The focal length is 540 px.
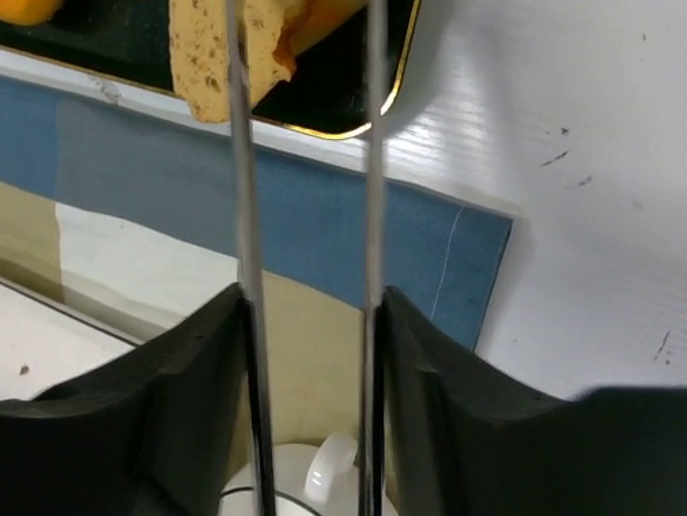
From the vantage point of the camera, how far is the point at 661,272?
0.208 m

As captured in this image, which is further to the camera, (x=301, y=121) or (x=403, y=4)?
(x=301, y=121)

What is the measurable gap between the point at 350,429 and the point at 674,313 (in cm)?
15.9

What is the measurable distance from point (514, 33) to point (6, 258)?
36.5cm

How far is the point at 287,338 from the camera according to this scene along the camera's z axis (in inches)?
11.29

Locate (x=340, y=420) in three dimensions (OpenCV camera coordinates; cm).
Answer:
(-0.2, 8.4, 28.2)

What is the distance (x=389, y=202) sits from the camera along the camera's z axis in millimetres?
237

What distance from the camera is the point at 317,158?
0.842ft

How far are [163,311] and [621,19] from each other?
276 mm

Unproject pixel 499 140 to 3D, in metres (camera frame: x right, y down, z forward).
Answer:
(0.066, -0.049, 0.222)

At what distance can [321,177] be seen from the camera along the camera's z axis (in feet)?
0.825

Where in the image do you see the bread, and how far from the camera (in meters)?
(207, 42), 0.216 meters

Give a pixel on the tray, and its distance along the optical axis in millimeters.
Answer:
(336, 90), 241 millimeters

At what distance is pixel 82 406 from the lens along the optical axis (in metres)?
0.067

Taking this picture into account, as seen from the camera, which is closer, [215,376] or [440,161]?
[215,376]

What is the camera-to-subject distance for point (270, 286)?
0.932 feet

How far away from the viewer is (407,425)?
87 mm

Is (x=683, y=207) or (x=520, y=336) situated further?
(x=520, y=336)

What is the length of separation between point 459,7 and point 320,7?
58 millimetres
